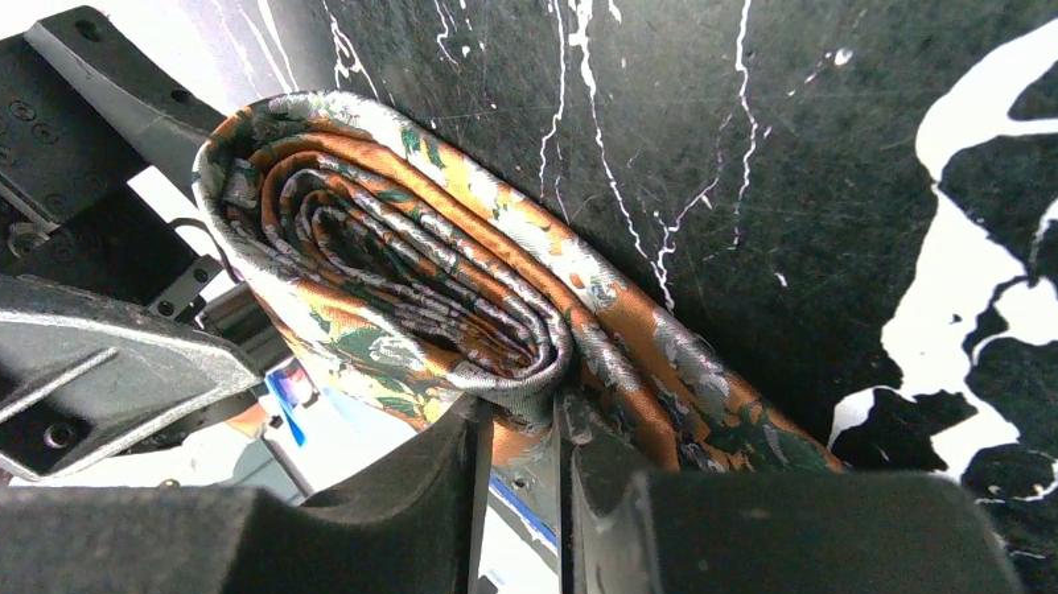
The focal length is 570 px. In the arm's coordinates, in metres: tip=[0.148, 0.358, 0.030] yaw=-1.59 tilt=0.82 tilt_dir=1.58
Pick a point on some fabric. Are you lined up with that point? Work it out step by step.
Fabric: pixel (436, 293)
Where the gripper would land if lowered straight down: (569, 352)
Gap right in the picture ≈ -0.029 m
Gap up in the picture ≈ 0.015 m
Picture right, in the arm's axes = (cos(yaw), sin(yaw)) = (cos(-1.59), sin(-1.59)) = (-0.019, -1.000)
Picture up, in the arm's axes = (-sin(yaw), cos(yaw)) = (1.000, -0.019)
Move = gap right × picture right + gap up × picture up = -0.029 × (-0.019, -1.000) + 0.015 × (1.000, -0.019) = (0.016, 0.029) m
Target = tip + move = (0.148, 0.358) + (0.016, 0.029) = (0.164, 0.387) m
Distance to move = √(0.016² + 0.029²) = 0.033 m
Lined up (within 0.02 m)? 0.033 ≥ 0.02, so no
